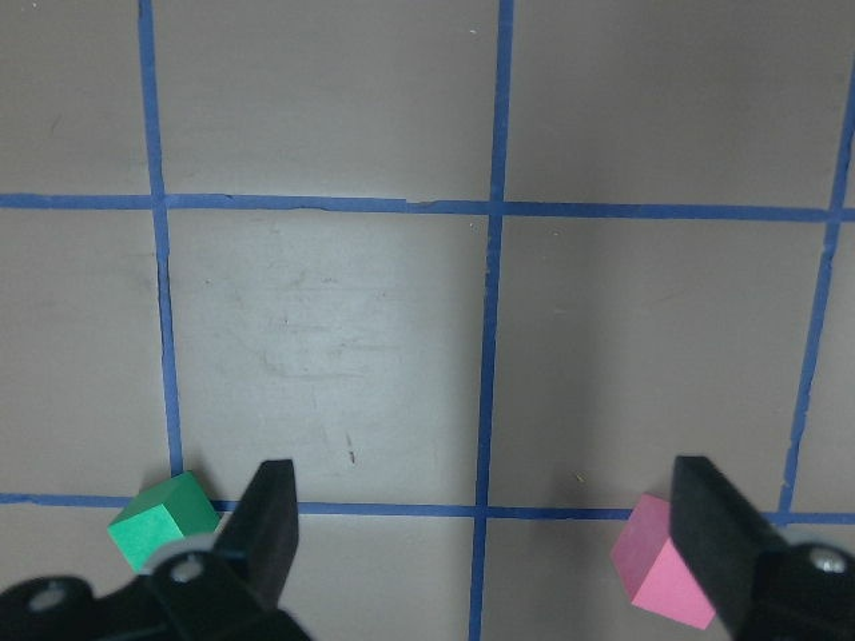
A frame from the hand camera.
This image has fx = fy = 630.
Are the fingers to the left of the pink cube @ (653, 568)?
Yes
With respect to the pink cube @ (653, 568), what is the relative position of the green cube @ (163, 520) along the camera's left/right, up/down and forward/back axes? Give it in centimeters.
Left: 34.8cm, up: 3.1cm, forward: 0.9cm
